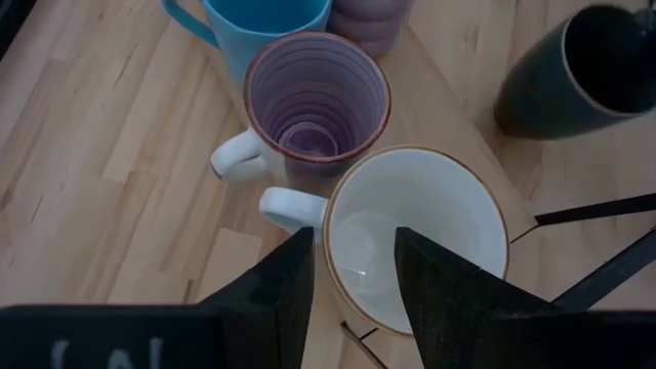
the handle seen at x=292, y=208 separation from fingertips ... 73 millimeters.
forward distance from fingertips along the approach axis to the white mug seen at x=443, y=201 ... 81 millimeters.
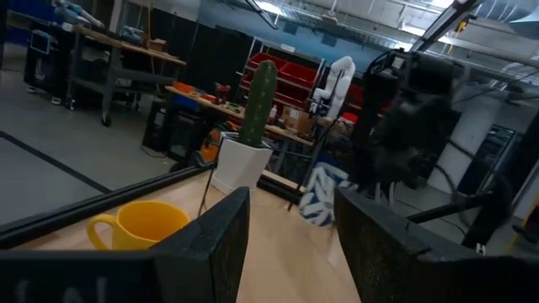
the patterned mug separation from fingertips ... 426 millimeters.
